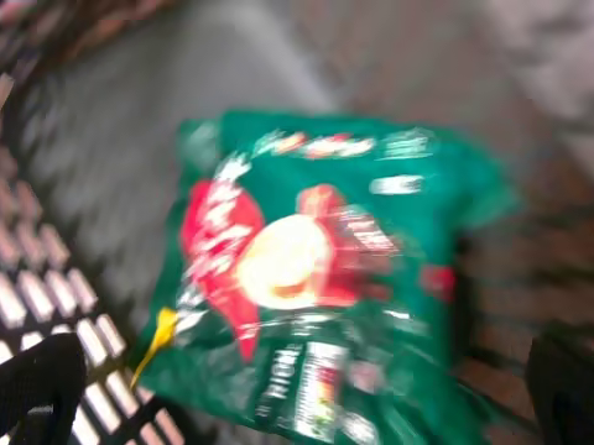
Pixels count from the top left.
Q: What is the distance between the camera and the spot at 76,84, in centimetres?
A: 36.7
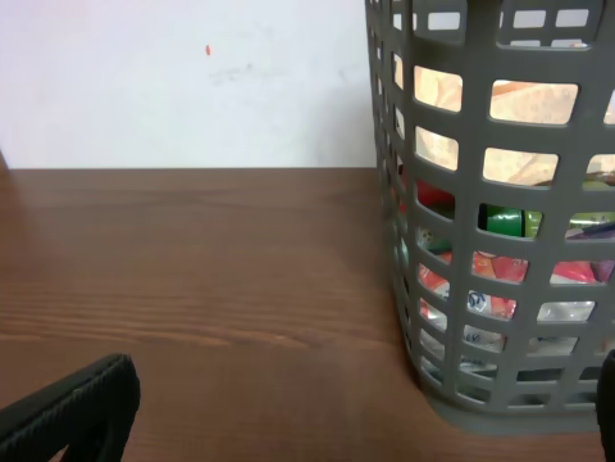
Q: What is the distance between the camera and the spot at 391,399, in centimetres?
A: 28.1
